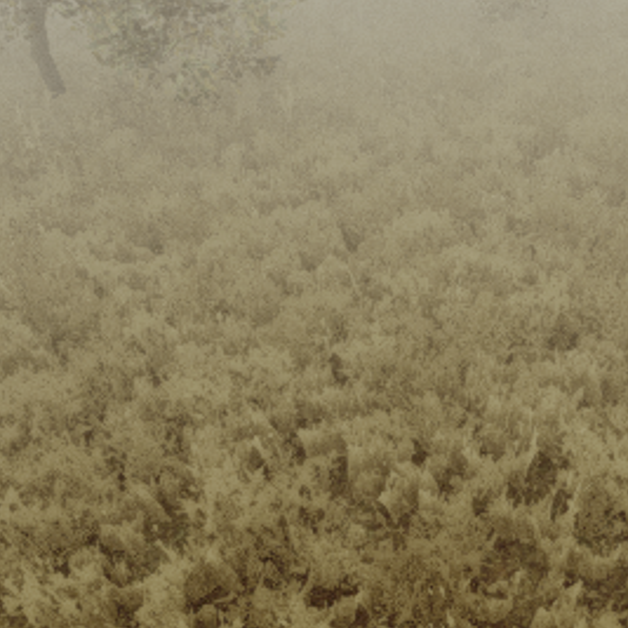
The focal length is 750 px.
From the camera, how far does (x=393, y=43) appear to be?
15441mm

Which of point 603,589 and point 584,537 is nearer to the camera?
point 603,589

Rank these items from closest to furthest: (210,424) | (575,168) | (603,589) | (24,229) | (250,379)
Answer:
1. (603,589)
2. (210,424)
3. (250,379)
4. (575,168)
5. (24,229)

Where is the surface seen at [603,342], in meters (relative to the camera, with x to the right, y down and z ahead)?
(2.35, 0.23, 5.91)

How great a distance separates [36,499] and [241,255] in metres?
3.93

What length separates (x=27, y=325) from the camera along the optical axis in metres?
8.26

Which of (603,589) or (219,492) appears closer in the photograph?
(603,589)

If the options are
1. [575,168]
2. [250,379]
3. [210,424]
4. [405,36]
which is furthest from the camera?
[405,36]

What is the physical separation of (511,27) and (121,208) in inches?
329

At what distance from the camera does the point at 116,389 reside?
6.34m

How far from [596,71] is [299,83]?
4.76 m

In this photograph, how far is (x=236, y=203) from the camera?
30.6ft

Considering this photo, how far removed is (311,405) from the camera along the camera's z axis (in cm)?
607

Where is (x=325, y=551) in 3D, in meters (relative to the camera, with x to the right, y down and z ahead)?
(0.07, 1.45, 4.43)

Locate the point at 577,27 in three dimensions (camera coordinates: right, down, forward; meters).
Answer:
(4.98, -5.17, 14.82)

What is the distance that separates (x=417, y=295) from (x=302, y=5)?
13623mm

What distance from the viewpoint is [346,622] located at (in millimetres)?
4163

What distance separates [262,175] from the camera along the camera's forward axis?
33.1 feet

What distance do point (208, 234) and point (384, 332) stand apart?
353cm

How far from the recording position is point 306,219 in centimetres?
885

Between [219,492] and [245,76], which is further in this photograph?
[245,76]

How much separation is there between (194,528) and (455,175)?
20.1 feet

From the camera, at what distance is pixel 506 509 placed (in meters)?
4.58
